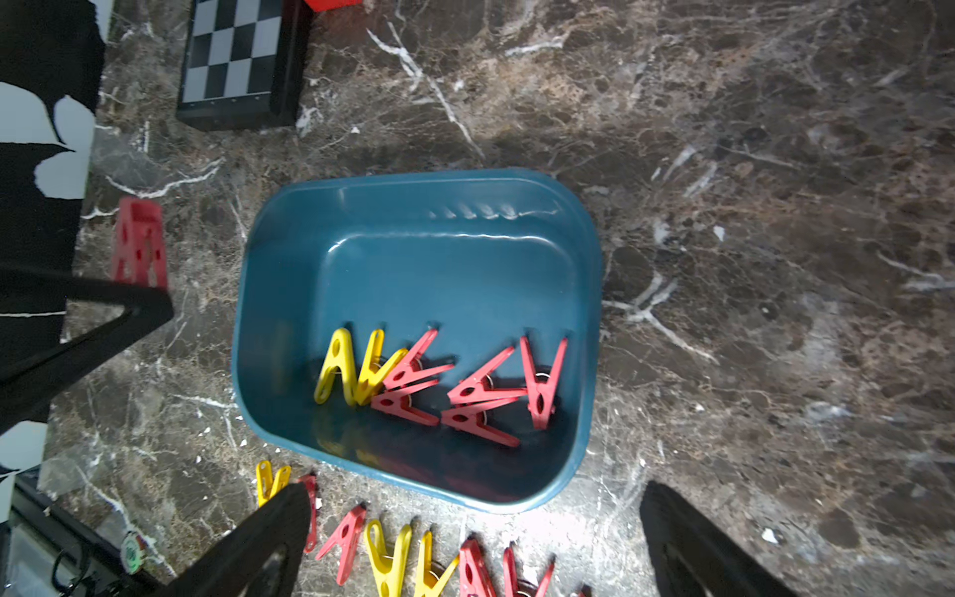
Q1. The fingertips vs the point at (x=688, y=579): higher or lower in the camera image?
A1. higher

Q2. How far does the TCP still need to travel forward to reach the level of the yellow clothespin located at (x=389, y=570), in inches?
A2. 3.1 in

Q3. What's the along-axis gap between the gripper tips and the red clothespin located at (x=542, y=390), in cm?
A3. 10.6 cm

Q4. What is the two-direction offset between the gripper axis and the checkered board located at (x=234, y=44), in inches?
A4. 9.1 in left, 6.1 in up

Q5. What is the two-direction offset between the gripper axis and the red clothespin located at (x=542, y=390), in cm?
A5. 4.3 cm right, 5.2 cm down

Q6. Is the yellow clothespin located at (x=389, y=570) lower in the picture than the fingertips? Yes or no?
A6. yes

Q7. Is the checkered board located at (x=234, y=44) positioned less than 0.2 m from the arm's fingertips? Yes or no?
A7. no

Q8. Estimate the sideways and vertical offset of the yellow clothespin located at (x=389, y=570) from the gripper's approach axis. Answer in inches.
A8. 2.5 in left, 7.3 in down

